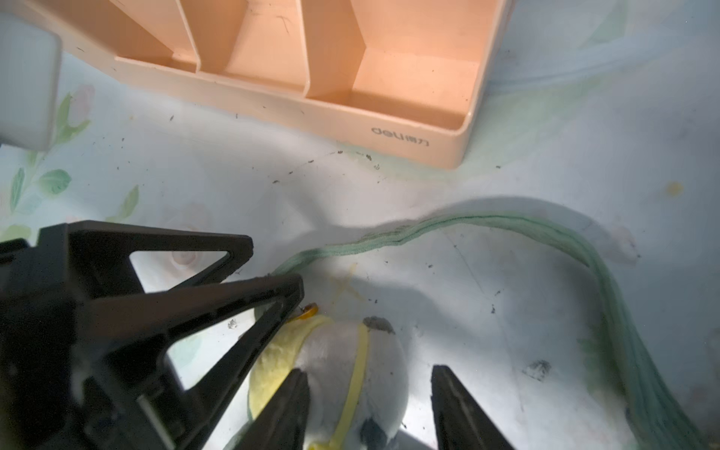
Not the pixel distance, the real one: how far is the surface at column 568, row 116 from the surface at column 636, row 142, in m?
0.034
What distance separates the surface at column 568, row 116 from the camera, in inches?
5.5
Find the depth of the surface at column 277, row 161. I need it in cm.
18.7
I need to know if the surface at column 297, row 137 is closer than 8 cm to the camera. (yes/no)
no
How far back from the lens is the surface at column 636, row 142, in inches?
5.1
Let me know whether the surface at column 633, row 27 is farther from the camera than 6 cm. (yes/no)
yes
